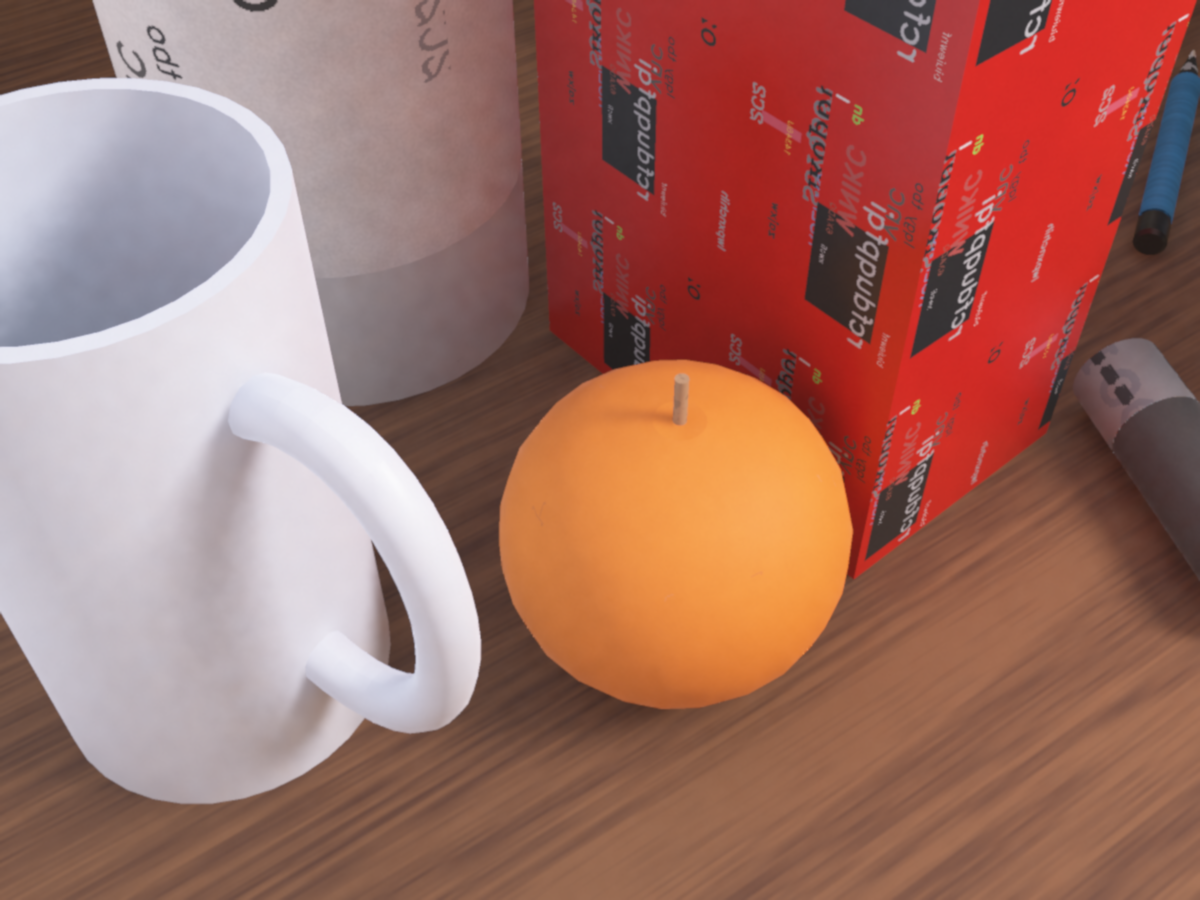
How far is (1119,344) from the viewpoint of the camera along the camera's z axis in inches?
11.96

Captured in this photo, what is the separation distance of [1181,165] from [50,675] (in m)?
0.318

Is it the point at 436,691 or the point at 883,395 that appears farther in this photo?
the point at 883,395

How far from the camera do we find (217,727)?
0.233 metres

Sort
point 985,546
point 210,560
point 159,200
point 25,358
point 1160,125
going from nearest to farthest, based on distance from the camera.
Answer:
point 25,358 → point 210,560 → point 159,200 → point 985,546 → point 1160,125

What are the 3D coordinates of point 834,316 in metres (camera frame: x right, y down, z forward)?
(0.043, -0.025, 0.245)

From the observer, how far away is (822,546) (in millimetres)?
232

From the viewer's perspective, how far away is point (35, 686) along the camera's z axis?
26.8 cm

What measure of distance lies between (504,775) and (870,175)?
5.08 inches

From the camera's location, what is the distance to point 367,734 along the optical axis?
0.260m

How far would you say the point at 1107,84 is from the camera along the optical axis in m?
0.228

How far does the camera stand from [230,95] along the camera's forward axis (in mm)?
259

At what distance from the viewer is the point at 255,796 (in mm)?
251

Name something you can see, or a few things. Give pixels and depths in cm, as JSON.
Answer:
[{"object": "mug", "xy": [164, 469], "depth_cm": 18.7}, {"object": "pen", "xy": [1168, 161], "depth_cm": 37.2}]

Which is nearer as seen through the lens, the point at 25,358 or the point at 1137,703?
the point at 25,358

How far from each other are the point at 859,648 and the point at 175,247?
15.4 cm

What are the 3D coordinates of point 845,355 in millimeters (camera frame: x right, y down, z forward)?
(46, -18, 248)

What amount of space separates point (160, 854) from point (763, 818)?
111 mm
